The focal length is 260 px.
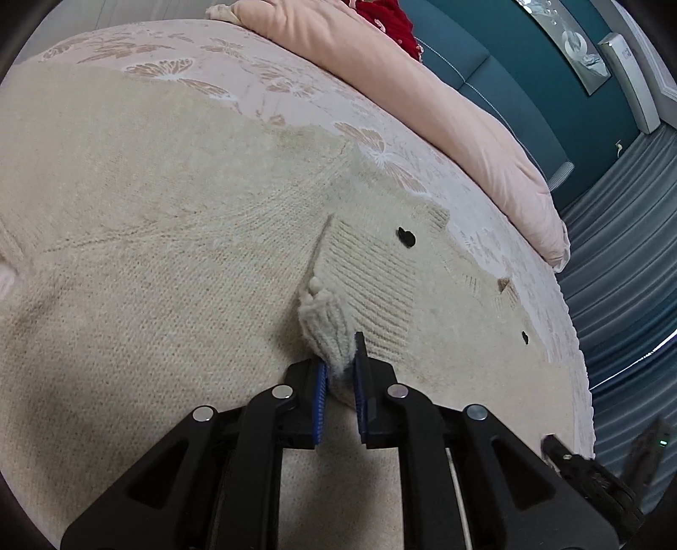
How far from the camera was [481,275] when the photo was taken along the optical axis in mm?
258

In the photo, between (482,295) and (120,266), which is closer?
(120,266)

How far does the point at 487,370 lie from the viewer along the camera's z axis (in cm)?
16.4

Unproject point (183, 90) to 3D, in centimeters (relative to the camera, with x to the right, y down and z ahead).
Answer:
(-13.3, -16.0, 15.2)

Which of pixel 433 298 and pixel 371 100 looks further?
pixel 371 100

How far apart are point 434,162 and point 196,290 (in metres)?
0.52

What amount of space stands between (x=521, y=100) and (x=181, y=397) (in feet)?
6.22

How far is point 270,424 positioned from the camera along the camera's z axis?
0.06 meters

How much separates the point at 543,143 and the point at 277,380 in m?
1.97

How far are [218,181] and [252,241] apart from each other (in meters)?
0.05

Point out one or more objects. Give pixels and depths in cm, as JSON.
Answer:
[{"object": "cream knit sweater", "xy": [148, 236], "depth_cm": 9.1}, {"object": "pink duvet", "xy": [423, 97], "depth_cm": 51.0}]

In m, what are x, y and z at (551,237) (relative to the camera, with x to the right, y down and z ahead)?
(1.034, -0.183, 0.933)

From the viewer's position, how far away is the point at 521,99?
1023 millimetres

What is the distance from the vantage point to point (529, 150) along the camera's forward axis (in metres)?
1.20

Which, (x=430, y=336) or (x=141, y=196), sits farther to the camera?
(x=430, y=336)

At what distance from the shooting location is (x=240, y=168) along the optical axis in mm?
145

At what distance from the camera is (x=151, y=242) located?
9.1 centimetres

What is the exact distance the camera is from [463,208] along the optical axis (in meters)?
0.40
